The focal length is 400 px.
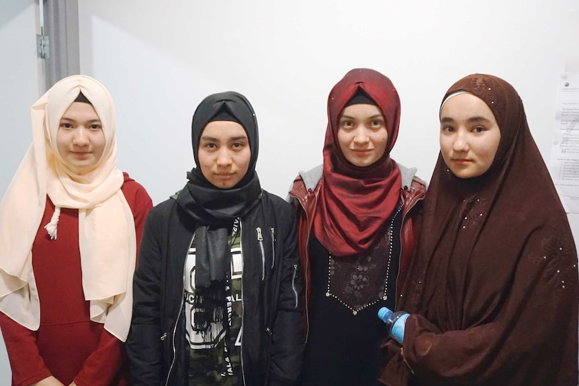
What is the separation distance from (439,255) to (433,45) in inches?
38.3

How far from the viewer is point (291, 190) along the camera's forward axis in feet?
4.29

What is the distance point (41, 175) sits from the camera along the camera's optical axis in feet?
3.92

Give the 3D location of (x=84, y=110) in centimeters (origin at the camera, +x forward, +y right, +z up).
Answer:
(119, -61, 24)

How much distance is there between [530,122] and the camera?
5.41 feet

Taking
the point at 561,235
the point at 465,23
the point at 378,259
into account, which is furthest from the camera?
the point at 465,23

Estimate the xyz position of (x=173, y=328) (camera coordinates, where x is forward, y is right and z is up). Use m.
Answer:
(1.15, -0.33, -0.39)

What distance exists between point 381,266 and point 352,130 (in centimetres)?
41

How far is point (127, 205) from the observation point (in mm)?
1262

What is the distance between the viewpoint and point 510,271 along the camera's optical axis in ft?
3.11

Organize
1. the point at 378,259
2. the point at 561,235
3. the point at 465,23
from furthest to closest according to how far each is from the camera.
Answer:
the point at 465,23, the point at 378,259, the point at 561,235

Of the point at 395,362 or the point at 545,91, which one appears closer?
the point at 395,362

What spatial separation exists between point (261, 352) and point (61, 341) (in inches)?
23.4

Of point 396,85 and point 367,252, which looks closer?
point 367,252

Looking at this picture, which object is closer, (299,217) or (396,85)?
(299,217)

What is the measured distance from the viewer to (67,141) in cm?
117

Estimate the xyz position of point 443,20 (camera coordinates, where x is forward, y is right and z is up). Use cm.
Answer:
(162, 62, 70)

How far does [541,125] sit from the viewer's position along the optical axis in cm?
164

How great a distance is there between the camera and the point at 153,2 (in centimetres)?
176

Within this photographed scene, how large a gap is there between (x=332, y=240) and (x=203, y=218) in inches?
15.1

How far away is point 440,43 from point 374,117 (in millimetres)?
718

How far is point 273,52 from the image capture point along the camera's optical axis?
1719 millimetres

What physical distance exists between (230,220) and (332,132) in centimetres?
41
